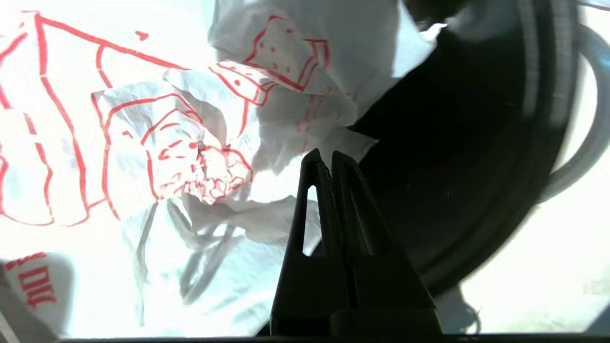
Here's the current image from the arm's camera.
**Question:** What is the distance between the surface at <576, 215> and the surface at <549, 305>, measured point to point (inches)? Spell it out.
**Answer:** seven inches

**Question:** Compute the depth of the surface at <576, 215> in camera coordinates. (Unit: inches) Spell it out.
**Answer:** sixteen inches

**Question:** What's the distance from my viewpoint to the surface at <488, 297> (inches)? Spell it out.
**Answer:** twenty inches

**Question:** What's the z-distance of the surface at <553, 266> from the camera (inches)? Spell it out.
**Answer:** eighteen inches

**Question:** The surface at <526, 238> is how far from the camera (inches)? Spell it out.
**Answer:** eighteen inches

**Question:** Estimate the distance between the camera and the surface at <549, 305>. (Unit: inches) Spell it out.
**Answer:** twenty inches

